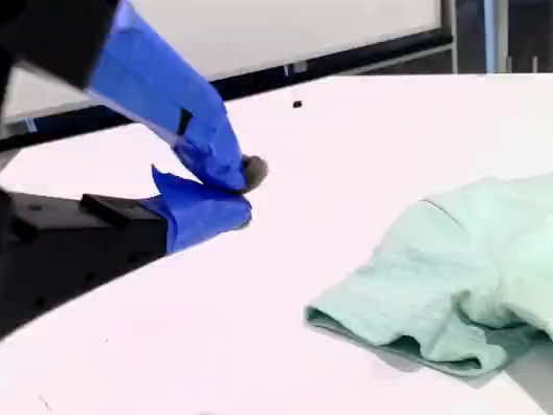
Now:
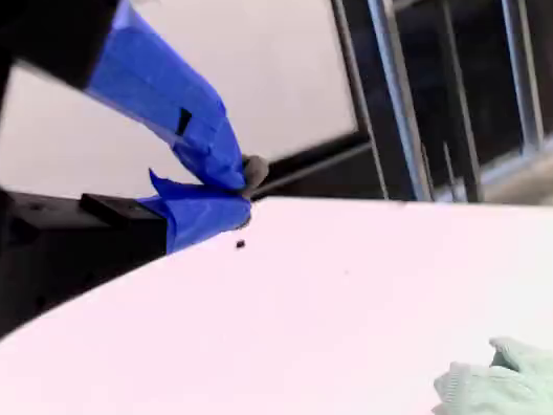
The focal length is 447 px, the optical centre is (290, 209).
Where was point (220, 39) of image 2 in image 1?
out of view
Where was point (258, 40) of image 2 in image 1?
out of view
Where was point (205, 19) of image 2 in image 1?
out of view
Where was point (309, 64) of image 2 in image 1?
out of view
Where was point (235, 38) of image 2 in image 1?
out of view
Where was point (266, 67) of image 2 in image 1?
out of view
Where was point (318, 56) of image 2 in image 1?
out of view
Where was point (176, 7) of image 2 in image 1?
out of view
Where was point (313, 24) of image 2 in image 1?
out of view
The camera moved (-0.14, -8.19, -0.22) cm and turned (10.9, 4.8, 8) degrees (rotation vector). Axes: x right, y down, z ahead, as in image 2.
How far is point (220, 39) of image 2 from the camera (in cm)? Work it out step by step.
Same point in image 1: out of view, so can't triangulate
Depth by eye ~ 137.5 cm
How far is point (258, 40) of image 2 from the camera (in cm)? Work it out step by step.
Same point in image 1: out of view, so can't triangulate
Depth by eye ~ 144.2 cm
